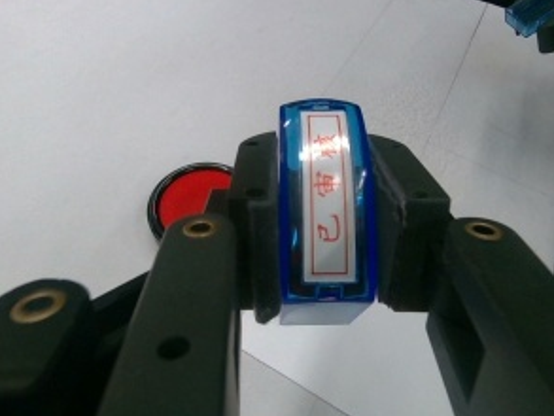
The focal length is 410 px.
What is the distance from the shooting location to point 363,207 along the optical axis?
9.8cm

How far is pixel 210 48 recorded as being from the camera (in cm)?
35.3

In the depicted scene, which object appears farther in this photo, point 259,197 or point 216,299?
point 259,197

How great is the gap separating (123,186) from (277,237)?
0.203 meters

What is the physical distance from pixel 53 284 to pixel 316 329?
0.176 meters

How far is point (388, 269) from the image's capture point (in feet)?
0.299

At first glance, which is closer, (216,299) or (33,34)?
(216,299)

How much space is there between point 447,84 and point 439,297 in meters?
0.326

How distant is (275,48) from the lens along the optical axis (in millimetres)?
362

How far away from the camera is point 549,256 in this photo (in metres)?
0.266

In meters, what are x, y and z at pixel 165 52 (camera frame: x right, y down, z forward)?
(-0.093, -0.131, 0.344)

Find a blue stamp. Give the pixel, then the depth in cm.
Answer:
(324, 208), 9.7 cm

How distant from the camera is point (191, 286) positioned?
0.213 feet

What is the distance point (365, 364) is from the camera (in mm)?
215

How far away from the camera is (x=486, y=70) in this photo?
0.375m

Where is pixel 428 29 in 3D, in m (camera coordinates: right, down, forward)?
(0.152, -0.179, 0.403)

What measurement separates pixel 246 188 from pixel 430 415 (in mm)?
179

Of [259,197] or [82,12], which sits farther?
[82,12]
